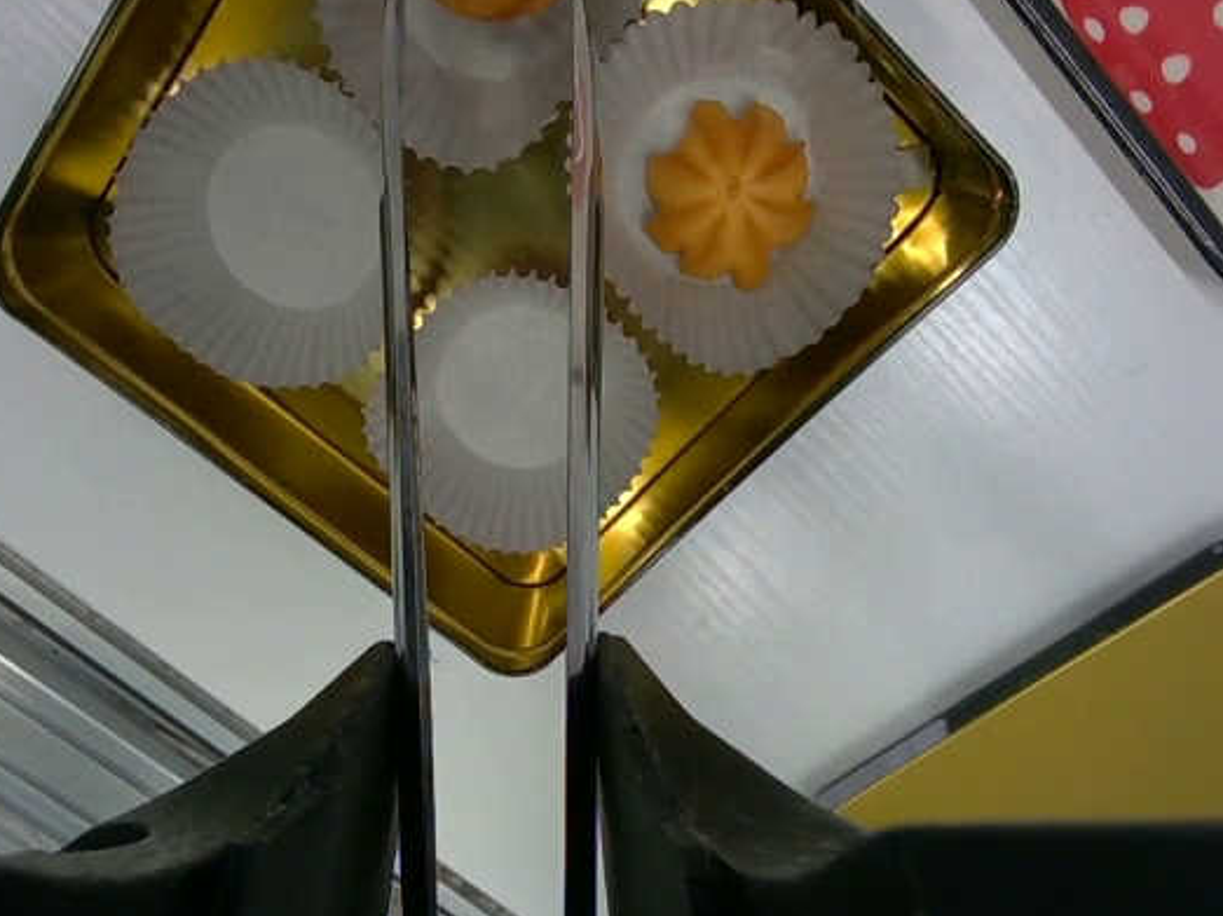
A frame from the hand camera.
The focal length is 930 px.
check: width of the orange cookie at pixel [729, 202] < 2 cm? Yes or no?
No
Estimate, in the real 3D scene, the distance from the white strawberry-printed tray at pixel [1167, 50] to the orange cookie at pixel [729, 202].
Around 10.8 cm
